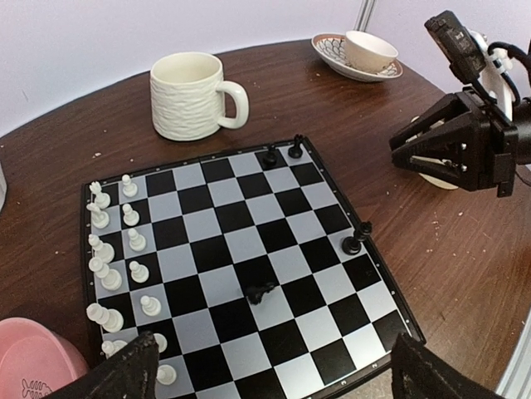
For alignment with the pink bowl at column 52, row 365, how should the TCP move across and up or down in its own frame, in centimetres?
=> That's 19.2 cm to the left and 10.4 cm down.
Quick one: in the hand's frame, is the ribbed cream mug at column 188, row 86 up or down from the tool line, and how far, in centimetres?
=> Looks like 9.3 cm up.
right of the claw: the small black pawn at column 351, row 245?
=> Yes.
